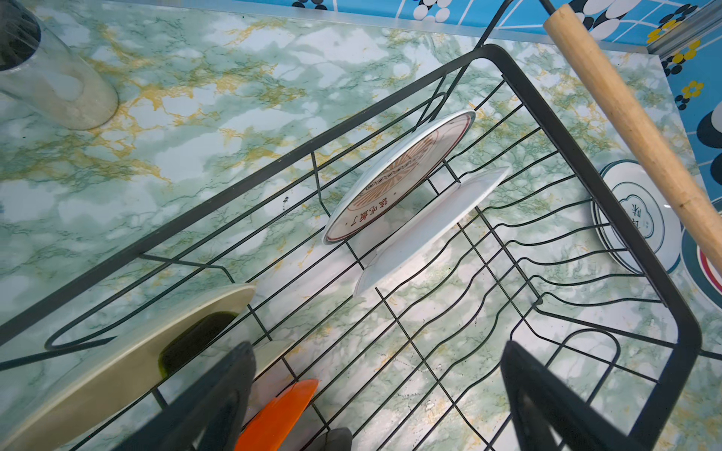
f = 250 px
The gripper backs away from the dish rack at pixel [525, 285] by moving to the left.
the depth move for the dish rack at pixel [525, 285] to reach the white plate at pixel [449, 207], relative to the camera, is closer
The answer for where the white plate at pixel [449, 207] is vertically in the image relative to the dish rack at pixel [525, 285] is up.
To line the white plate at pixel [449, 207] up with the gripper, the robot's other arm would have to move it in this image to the left.
